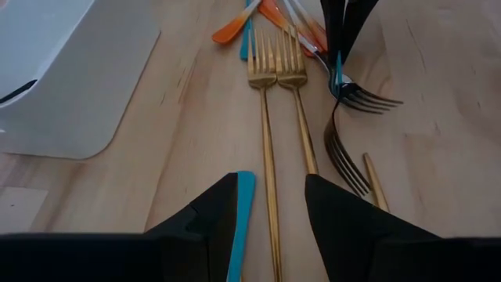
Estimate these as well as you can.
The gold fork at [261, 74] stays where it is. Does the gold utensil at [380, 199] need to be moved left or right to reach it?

Left

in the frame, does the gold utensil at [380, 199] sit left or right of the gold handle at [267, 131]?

Right

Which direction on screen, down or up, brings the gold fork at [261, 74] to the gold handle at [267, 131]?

Down

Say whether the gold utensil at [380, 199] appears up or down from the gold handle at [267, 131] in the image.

Down

